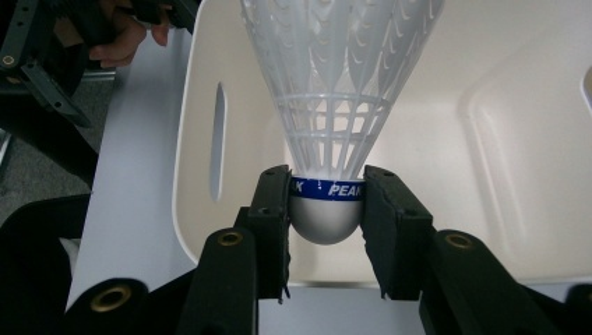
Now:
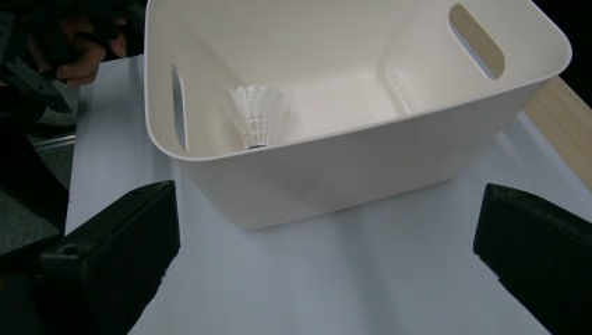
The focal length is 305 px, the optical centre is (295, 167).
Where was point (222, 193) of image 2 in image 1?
hidden
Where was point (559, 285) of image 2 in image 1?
on the gripper
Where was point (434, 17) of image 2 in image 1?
[562, 64]
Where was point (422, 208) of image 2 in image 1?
hidden
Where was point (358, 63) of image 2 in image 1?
[437, 91]
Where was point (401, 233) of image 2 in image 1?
hidden
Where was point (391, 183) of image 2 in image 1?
hidden
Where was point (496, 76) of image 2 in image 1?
out of view
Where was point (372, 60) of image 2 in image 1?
[455, 90]
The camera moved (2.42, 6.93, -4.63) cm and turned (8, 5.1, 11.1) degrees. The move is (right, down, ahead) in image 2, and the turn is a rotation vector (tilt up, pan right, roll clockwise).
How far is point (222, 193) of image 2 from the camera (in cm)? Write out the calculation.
Same point in image 1: hidden, so can't triangulate
Depth by eye ≈ 19.9 cm
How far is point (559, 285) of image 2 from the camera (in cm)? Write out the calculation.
Same point in image 1: it moves with the camera, so can't triangulate
Depth by eye ≈ 6.6 cm
